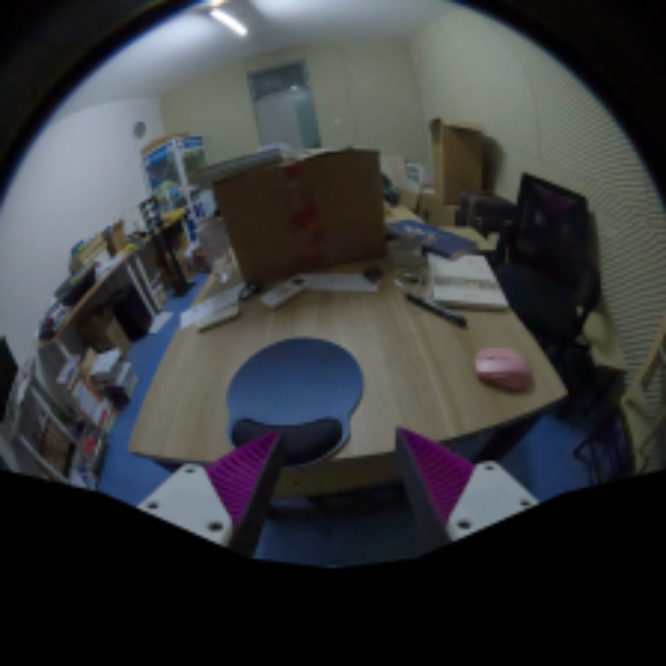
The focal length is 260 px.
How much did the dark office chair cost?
The photo doesn't show its price, so I can't tell.
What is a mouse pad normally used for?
It gives a computer mouse a smooth surface to glide on.
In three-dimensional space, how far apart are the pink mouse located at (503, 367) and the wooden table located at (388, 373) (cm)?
19.0 centimeters
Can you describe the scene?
A two-jawed gripper faces a wooden desk in a cluttered office, with various small items spread over the desktop and a big box at the back. Shelves and piles of things line the left side, and a dark chair stands on the right.
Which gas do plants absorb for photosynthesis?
Carbon dioxide.
